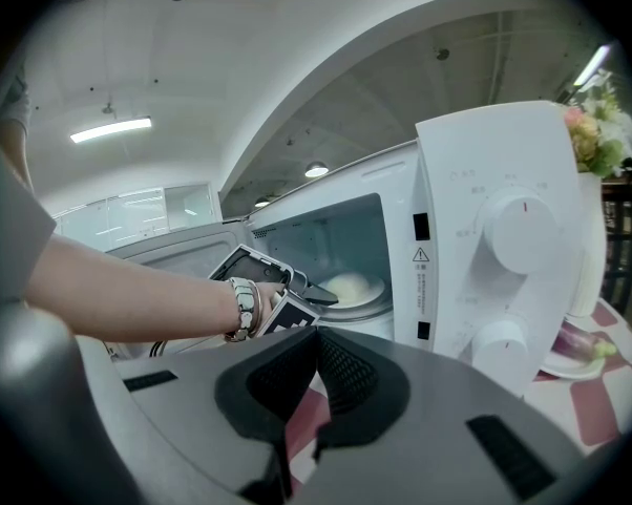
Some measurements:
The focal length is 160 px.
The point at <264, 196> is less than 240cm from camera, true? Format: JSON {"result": false}
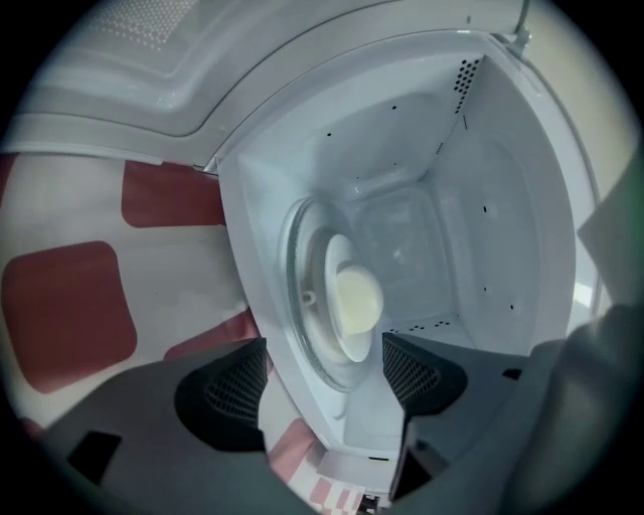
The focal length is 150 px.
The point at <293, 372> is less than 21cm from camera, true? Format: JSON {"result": true}
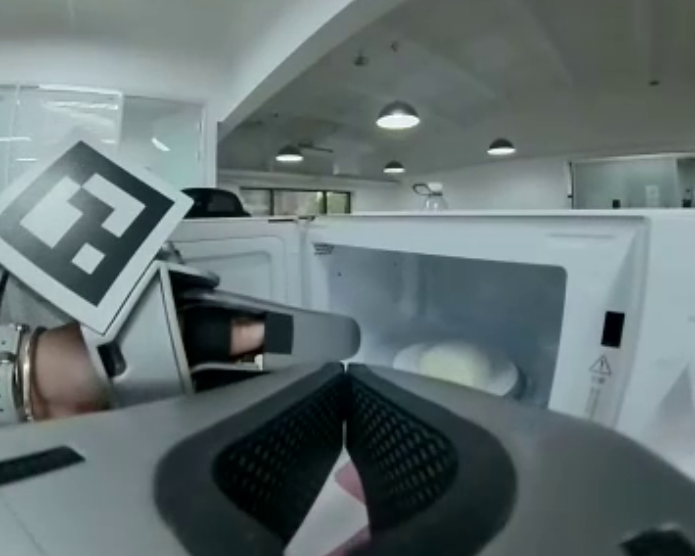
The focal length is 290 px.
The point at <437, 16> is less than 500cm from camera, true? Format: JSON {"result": true}
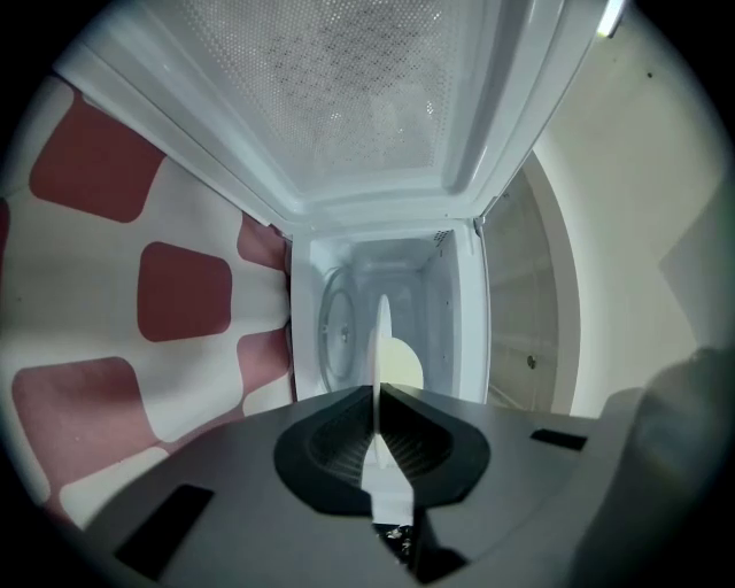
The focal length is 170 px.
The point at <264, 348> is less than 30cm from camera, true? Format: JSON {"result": true}
